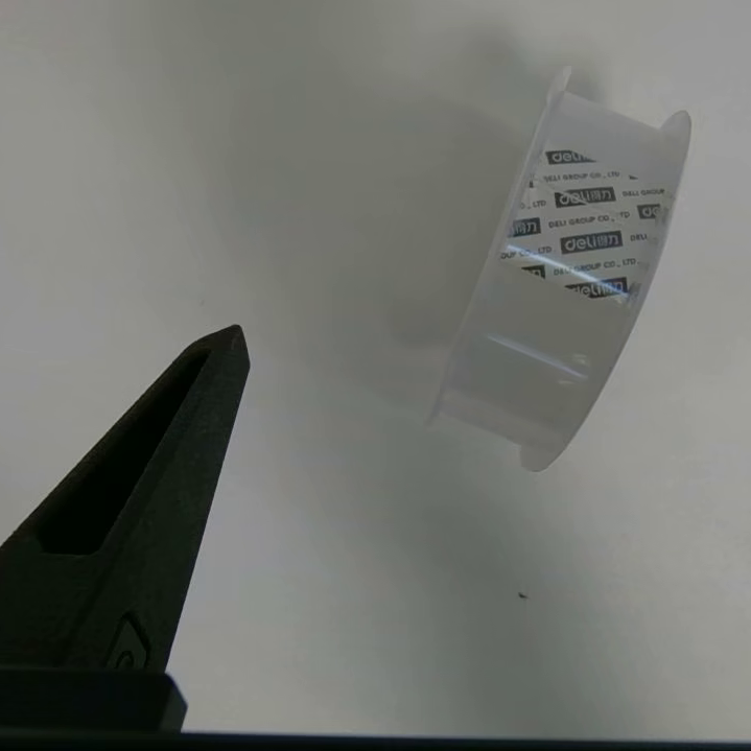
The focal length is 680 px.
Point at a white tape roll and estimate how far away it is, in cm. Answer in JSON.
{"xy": [565, 275], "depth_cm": 14.8}
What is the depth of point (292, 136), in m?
0.243
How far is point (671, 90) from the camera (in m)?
0.239
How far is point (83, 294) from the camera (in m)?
0.250
